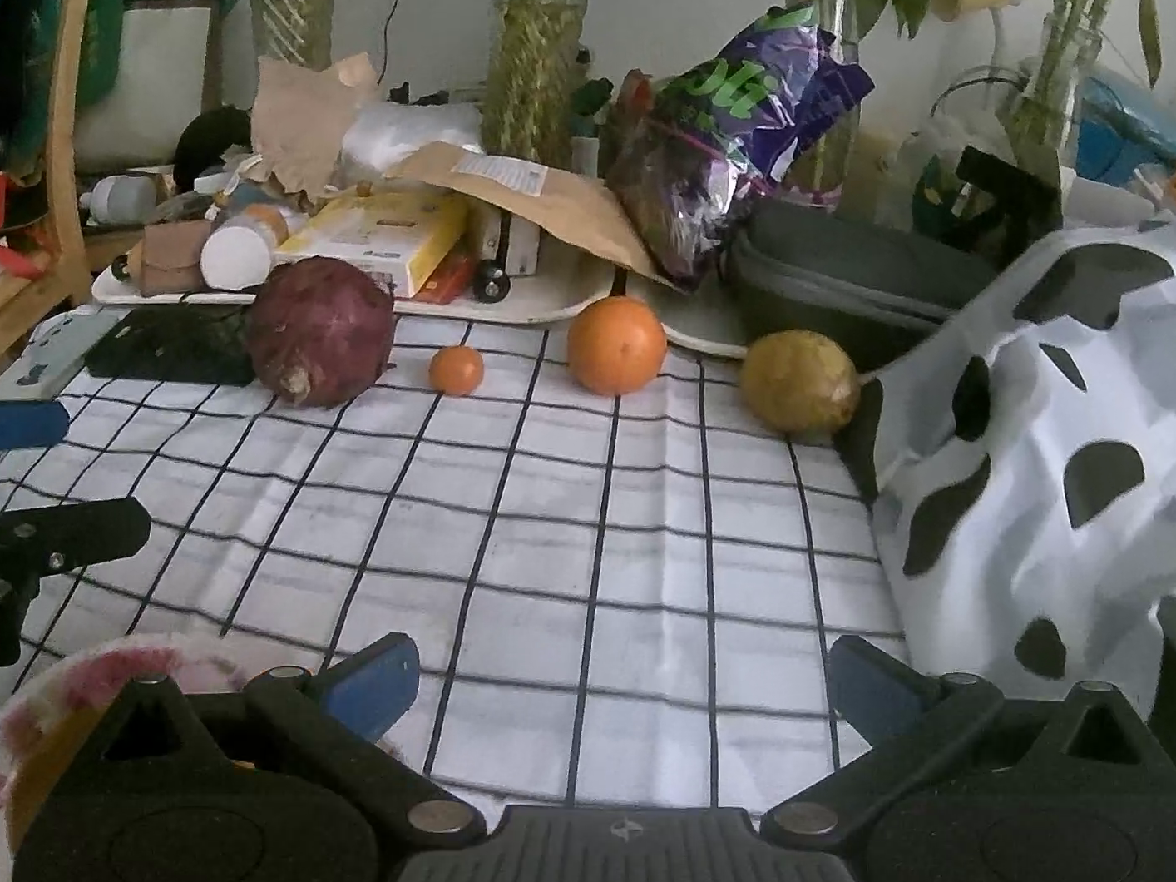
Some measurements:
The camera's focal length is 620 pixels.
The true width of the smooth orange fruit seen at <616, 339> is 5.2cm.
From the viewpoint of this photo, the smooth orange fruit seen at <616, 339> is 30.3cm away.
Measured in 3D, the distance from the smooth orange fruit seen at <616, 339> to the large brown fruit seen at <321, 320> is 14.4cm.
